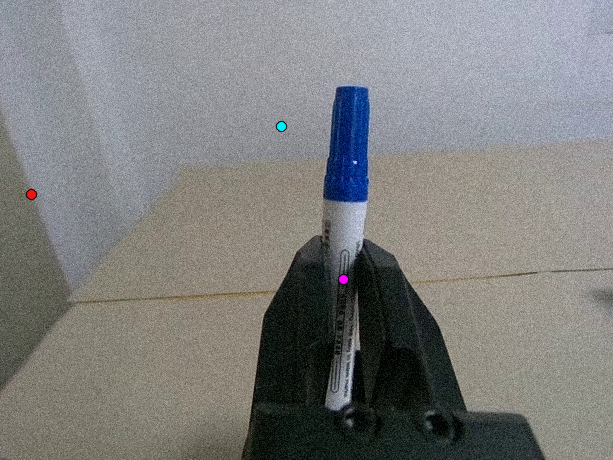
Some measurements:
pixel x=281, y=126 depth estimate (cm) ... 80.4
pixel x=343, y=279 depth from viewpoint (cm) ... 12.1
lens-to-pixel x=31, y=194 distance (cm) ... 66.7
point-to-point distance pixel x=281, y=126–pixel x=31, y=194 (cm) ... 48.3
